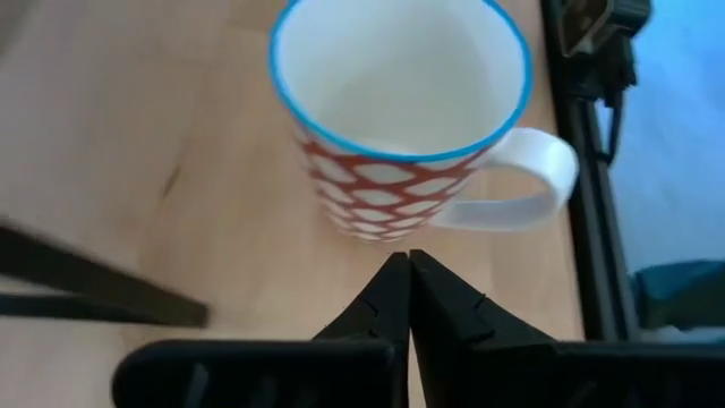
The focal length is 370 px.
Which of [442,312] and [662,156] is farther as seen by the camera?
[662,156]

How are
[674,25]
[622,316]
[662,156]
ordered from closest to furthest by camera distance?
[622,316] < [662,156] < [674,25]

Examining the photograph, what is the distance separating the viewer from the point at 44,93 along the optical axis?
0.741ft

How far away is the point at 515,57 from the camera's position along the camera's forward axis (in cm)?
12.6

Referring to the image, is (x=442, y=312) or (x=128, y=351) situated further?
(x=128, y=351)

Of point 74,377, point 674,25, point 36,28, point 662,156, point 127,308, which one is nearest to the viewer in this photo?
point 127,308

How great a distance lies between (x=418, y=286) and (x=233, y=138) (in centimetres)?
17.6

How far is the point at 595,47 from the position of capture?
238 mm

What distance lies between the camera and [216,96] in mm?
235

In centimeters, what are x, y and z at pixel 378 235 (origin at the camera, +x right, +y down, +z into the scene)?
(0.6, 1.3, 17.6)

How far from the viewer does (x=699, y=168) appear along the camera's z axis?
3.777 ft

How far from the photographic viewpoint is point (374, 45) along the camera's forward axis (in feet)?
0.480

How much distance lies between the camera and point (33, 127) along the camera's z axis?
215mm

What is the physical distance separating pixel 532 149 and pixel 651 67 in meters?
1.639

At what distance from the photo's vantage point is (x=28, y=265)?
0.295ft

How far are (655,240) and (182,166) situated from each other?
1.247 m

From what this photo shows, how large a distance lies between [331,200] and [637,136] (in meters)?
1.393

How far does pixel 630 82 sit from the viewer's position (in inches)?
8.41

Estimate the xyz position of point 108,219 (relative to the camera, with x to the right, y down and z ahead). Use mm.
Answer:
(-139, 6, 196)

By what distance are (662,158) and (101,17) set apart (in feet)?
4.744

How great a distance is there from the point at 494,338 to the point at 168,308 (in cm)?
14.9

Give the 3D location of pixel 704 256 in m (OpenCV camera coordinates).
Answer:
(0.955, 0.137, 1.024)

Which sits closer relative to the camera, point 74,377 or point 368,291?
point 368,291
